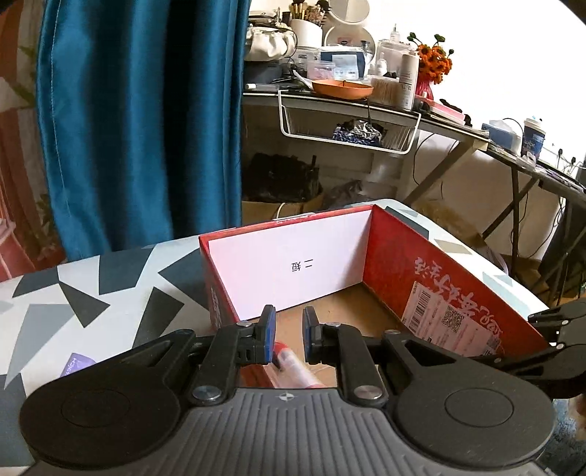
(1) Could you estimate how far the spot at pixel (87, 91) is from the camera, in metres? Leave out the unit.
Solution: 0.25
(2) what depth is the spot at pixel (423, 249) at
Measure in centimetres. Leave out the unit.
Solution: 27
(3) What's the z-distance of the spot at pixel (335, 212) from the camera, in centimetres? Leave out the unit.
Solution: 30
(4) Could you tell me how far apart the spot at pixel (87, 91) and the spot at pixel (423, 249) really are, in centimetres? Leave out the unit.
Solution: 46
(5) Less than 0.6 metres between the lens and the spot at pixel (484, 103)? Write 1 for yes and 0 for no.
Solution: 0
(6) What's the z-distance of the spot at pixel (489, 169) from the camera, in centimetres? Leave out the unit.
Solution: 102
